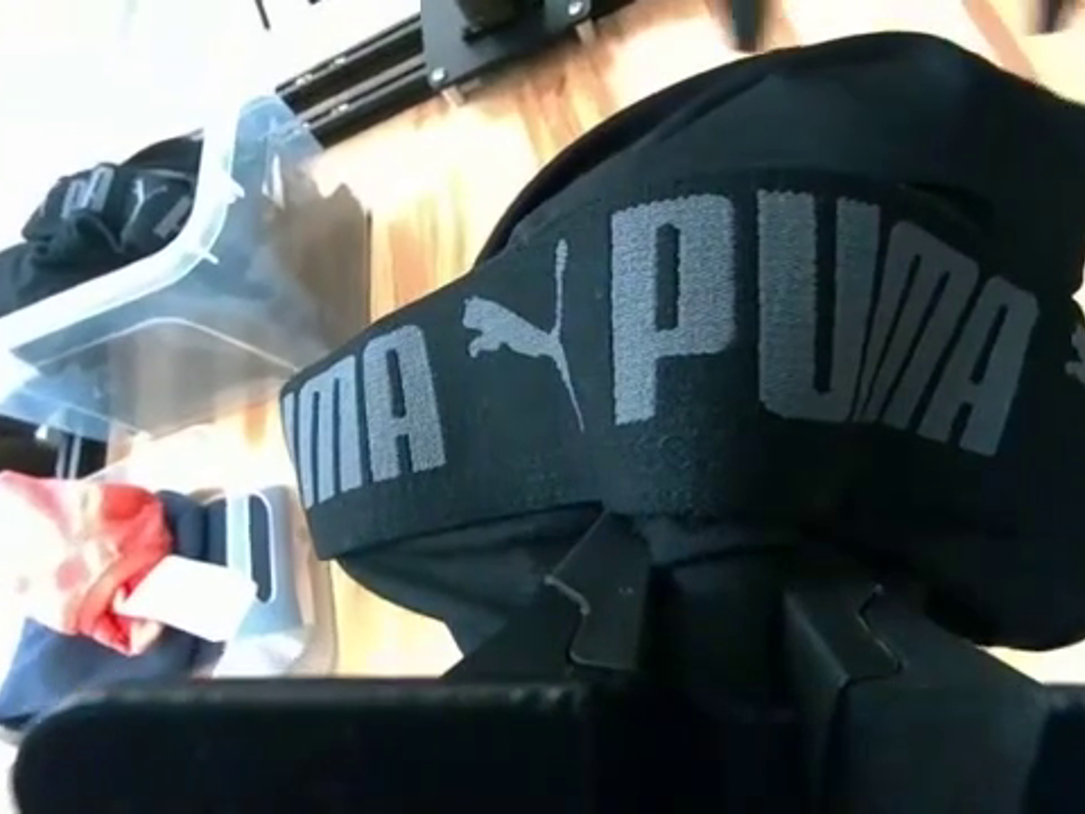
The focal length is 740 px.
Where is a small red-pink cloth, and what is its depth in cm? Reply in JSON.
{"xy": [105, 546], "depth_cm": 36.2}
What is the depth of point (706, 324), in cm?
9.3
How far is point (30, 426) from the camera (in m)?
0.518
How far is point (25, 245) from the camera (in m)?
0.407
